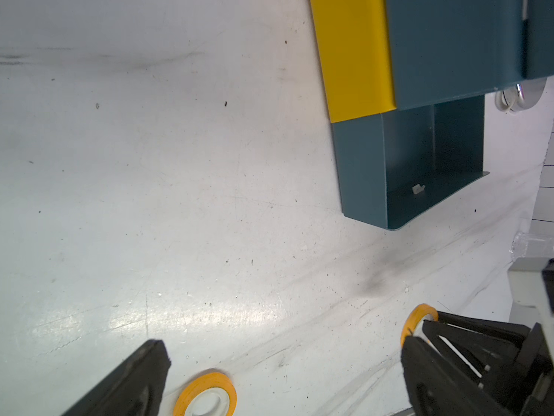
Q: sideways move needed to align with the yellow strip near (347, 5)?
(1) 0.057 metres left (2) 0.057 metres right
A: 2
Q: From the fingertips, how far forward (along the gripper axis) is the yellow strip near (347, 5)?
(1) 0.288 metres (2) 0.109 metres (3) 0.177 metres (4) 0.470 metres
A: 3
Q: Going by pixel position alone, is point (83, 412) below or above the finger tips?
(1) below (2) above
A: 1
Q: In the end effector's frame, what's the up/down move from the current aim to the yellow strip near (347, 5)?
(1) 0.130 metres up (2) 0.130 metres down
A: 1
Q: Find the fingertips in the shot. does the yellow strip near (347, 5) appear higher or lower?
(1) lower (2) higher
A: 2
